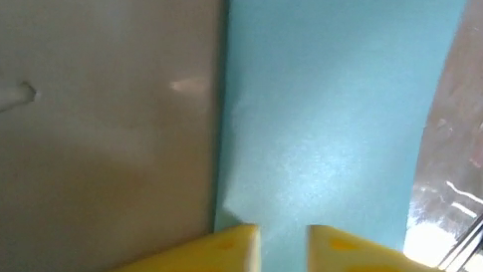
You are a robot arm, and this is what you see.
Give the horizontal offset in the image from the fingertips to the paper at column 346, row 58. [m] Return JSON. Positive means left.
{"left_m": -0.016}
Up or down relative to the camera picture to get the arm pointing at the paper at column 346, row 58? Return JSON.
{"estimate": "up"}
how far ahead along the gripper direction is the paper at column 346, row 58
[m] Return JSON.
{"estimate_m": 0.025}
